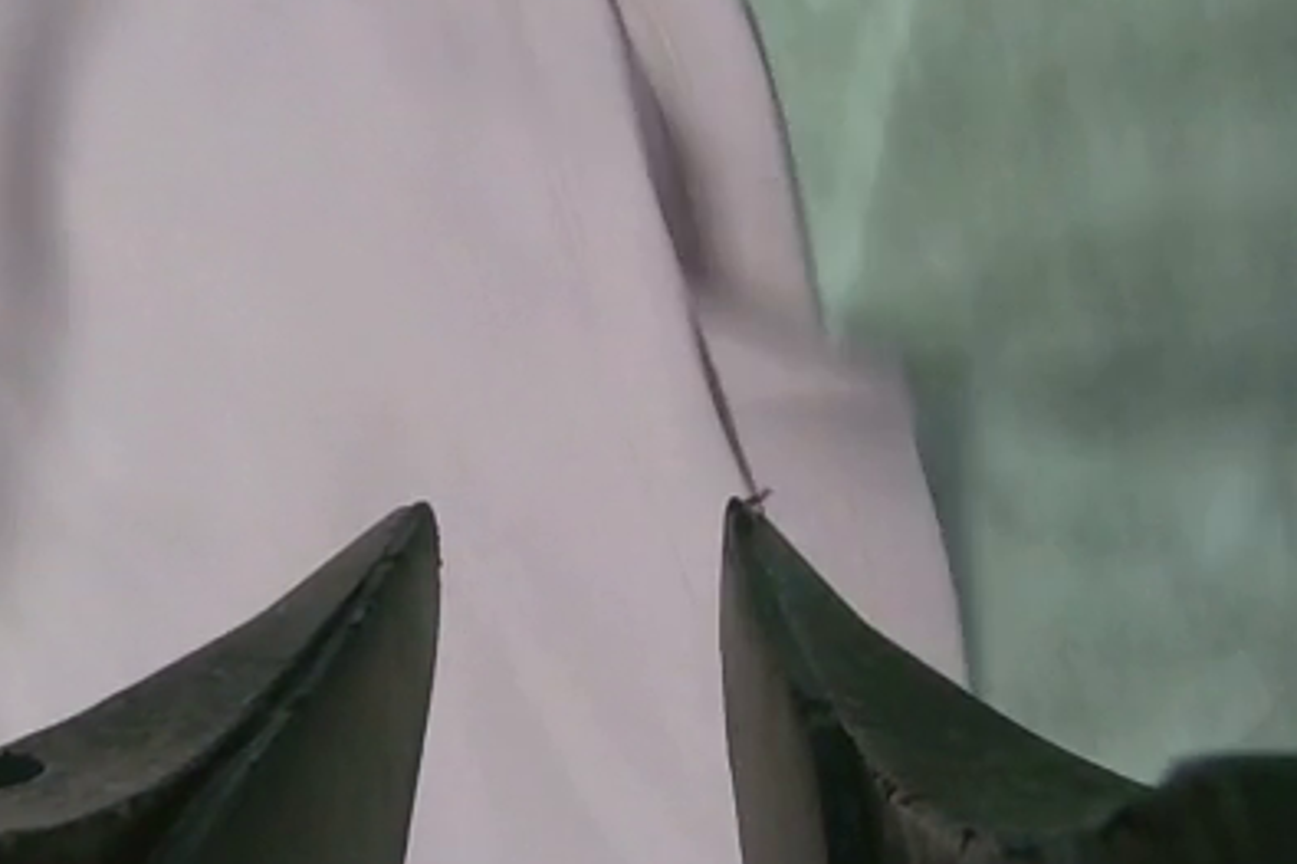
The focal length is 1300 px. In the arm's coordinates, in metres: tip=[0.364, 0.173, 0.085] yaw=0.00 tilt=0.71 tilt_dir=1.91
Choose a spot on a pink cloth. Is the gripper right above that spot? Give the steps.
Pink cloth: pixel (224, 139)
Spot straight below the gripper: (717, 396)
Gap right in the picture ~ -0.092 m
Gap up in the picture ~ 0.042 m
Picture right, in the arm's axes = (cos(yaw), sin(yaw)) = (cos(0.00), sin(0.00)) = (1.000, 0.000)
Picture up, in the arm's axes = (-sin(yaw), cos(yaw)) = (0.000, 1.000)
Move = gap right * picture right + gap up * picture up = -0.092 * (1.000, 0.000) + 0.042 * (0.000, 1.000) = (-0.092, 0.042) m
Target = tip + move = (0.364, 0.173) + (-0.092, 0.042) = (0.272, 0.215) m
Length of the move = sqrt((-0.092)**2 + 0.042**2) = 0.101 m
Lined up (within 0.02 m)? 0.101 >= 0.02, so no
